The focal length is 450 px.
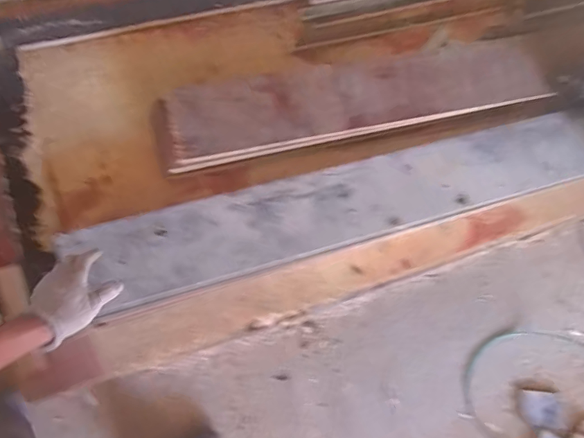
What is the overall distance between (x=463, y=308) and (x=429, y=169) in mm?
883

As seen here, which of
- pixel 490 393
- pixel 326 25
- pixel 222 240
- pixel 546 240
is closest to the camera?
pixel 222 240

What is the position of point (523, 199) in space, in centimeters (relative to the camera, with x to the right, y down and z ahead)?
(49.9, -4.1, 102.2)

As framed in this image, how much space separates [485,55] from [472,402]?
1.114 metres

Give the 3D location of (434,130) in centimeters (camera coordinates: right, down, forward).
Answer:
(30.2, -18.9, 99.5)

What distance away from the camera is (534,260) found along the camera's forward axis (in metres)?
1.764

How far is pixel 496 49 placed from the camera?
1.079 metres

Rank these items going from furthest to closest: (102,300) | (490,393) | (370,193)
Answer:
(490,393) > (370,193) > (102,300)

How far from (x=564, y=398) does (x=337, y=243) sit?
123.6cm

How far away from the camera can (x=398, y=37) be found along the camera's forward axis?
1.090 m

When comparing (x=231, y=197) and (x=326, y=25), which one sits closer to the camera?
(x=231, y=197)

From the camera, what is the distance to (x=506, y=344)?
5.359ft

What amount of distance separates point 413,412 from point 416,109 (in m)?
1.027

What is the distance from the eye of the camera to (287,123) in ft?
2.970

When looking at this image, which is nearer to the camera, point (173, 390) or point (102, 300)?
point (102, 300)

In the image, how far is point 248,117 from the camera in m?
0.890

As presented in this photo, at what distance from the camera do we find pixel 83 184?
2.787 feet

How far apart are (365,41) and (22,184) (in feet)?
2.629

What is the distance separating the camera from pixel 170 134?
85.4cm

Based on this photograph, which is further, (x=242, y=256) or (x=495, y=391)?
(x=495, y=391)

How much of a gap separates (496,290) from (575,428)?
49.7 cm

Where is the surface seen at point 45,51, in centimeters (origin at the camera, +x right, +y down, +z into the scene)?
(-51.3, -34.8, 90.4)

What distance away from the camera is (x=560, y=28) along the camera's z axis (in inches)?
44.95
